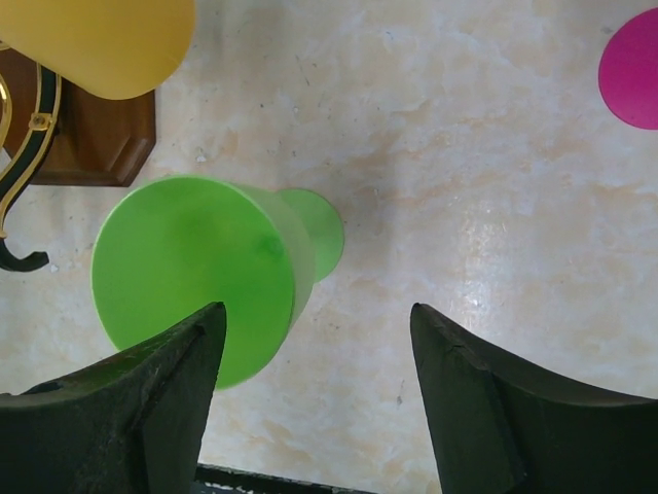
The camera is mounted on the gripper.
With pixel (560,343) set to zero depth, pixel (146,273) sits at -113 millimetres.
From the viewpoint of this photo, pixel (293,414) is 333 millimetres away.
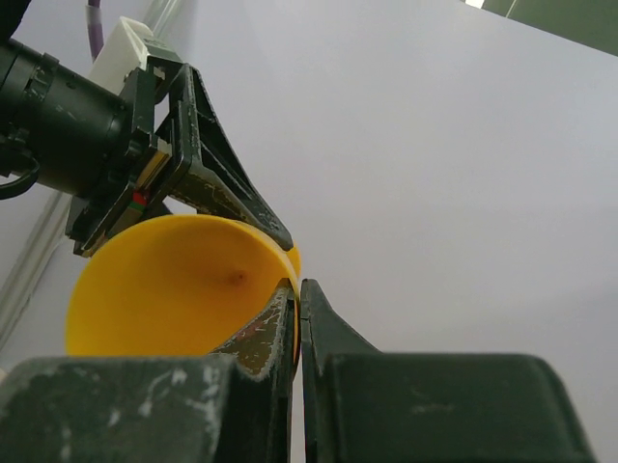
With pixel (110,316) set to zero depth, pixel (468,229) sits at 437 millimetres.
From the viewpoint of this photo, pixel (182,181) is 167 millimetres away.
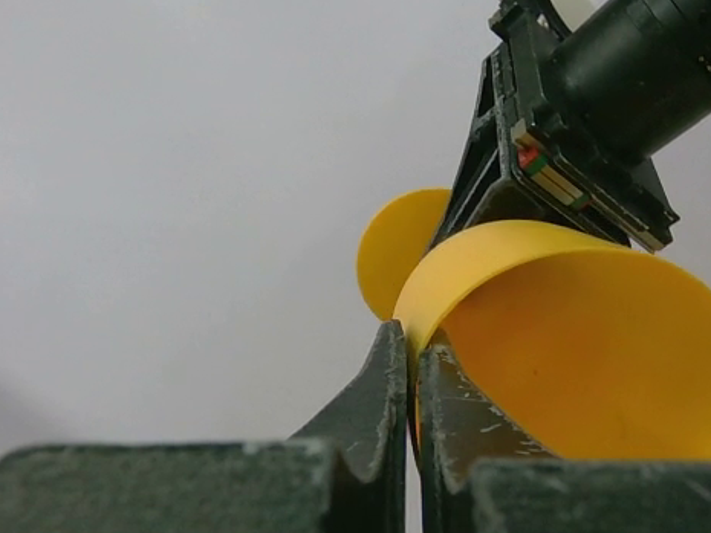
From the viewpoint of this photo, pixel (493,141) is 253 millimetres away.
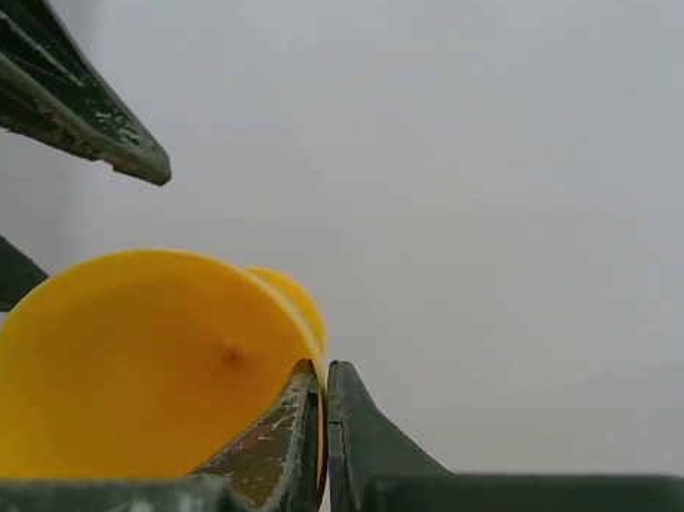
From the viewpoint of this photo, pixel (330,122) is 607 millimetres away.
